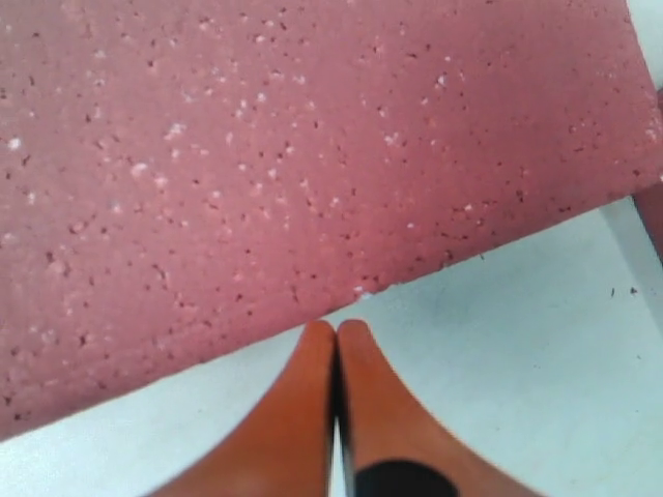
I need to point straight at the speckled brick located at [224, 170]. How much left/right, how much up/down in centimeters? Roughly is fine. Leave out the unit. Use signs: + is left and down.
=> (3, -4)
